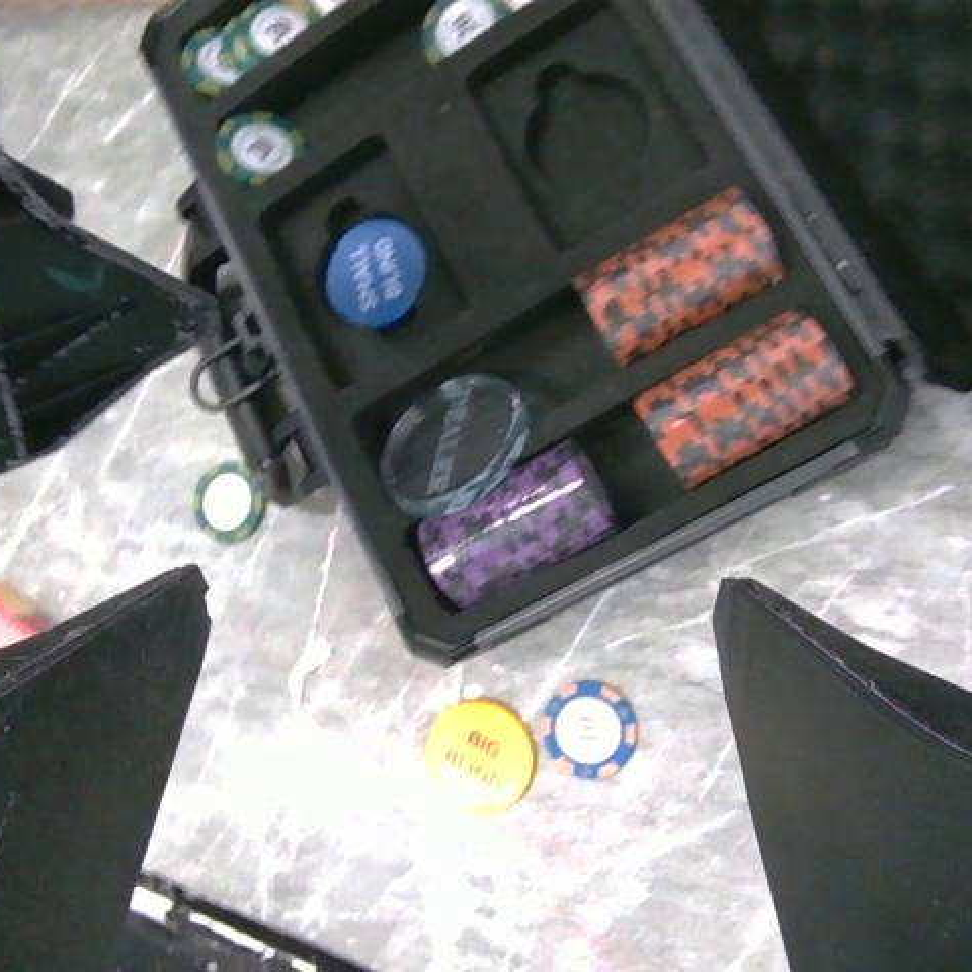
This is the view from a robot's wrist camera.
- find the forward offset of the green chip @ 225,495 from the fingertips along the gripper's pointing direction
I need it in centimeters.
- about 19.5 cm
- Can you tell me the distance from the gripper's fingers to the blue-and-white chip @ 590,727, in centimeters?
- about 24.5 cm
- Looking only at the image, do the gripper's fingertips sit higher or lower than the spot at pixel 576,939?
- higher
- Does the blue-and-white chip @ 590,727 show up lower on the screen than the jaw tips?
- yes
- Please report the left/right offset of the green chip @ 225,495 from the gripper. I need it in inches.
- left 5.0 in
